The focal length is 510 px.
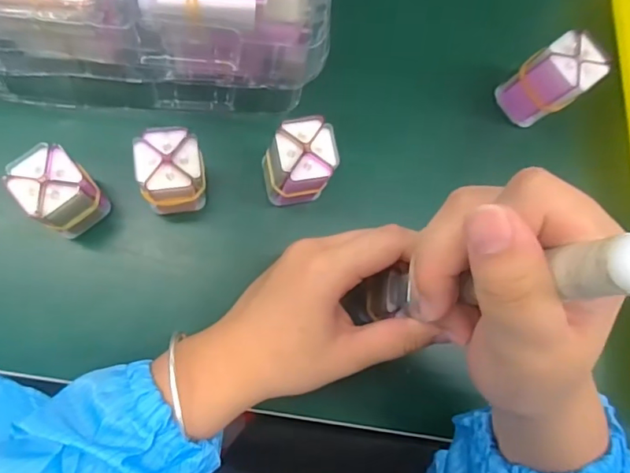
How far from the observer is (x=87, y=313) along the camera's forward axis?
11.65 inches

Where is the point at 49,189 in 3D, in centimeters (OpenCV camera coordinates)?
(-13.6, -2.4, 25.0)

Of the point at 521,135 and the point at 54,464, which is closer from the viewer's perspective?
the point at 54,464

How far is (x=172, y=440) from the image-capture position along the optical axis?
0.241 m

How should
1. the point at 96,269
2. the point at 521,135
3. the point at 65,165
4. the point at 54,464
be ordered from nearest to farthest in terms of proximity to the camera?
1. the point at 54,464
2. the point at 65,165
3. the point at 96,269
4. the point at 521,135

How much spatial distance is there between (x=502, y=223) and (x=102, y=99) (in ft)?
0.847

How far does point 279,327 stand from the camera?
25.0cm

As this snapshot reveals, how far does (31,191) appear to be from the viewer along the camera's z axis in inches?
9.73

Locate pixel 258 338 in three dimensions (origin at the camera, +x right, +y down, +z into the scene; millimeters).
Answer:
(-29, 52, 254)

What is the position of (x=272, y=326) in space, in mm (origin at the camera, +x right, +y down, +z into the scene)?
(-22, 46, 251)

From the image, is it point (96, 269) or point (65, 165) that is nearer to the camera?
point (65, 165)

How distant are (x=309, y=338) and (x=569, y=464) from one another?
12.4 cm

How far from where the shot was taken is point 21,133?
1.045 ft

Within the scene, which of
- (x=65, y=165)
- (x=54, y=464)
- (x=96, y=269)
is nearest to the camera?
(x=54, y=464)

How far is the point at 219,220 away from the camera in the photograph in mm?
323

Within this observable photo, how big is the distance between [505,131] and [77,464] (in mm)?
337

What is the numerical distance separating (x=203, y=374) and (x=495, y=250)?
0.519 ft

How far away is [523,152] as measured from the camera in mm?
375

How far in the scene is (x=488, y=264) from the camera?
0.537 ft

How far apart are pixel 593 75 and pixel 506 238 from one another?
205mm

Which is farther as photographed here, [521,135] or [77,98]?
[521,135]

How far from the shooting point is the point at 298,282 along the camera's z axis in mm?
250

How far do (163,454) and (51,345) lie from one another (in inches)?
4.32
